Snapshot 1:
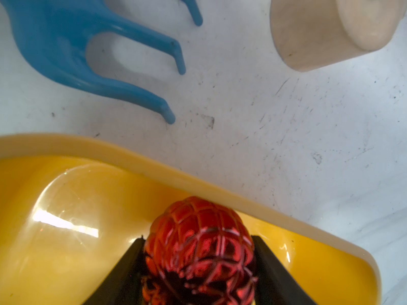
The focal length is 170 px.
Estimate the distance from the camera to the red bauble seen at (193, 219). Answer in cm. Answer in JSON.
{"value_cm": 7.4}

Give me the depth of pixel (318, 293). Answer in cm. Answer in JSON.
{"value_cm": 14.2}

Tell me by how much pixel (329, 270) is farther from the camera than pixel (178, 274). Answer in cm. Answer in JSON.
{"value_cm": 6.9}

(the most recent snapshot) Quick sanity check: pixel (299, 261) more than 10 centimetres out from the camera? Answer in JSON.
{"value": true}

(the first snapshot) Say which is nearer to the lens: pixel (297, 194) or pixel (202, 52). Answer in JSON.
{"value": "pixel (202, 52)"}

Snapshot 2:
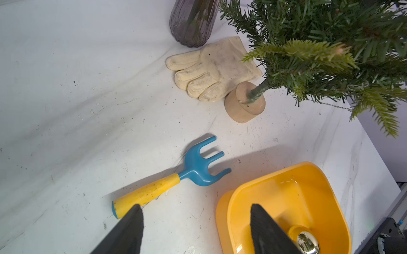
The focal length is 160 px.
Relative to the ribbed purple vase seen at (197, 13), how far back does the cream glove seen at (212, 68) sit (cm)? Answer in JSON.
{"value_cm": 5.7}

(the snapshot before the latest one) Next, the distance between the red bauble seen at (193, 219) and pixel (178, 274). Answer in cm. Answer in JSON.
{"value_cm": 2.0}

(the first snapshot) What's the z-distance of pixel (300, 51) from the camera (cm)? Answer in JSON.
{"value_cm": 14.0}

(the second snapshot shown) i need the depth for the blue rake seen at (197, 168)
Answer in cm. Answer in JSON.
{"value_cm": 29.2}

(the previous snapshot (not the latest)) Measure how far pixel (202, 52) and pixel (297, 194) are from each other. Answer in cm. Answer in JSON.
{"value_cm": 15.8}

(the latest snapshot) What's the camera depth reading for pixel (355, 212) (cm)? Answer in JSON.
{"value_cm": 43.7}

